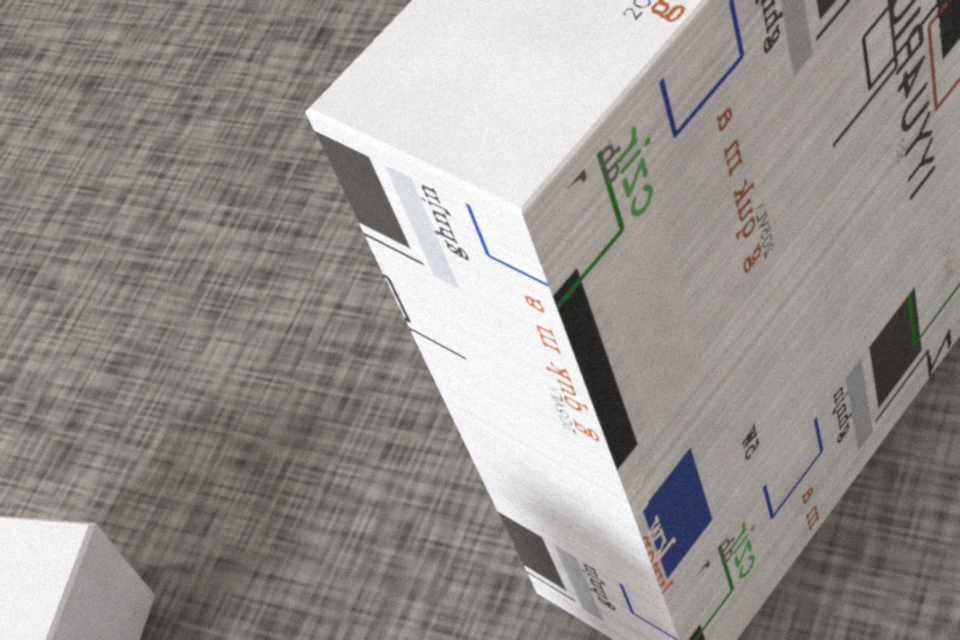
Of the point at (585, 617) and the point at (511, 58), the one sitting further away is the point at (585, 617).
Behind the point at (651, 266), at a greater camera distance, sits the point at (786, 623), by 0.124 m.
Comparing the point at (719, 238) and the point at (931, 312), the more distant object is the point at (931, 312).
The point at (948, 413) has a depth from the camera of 0.549 m.
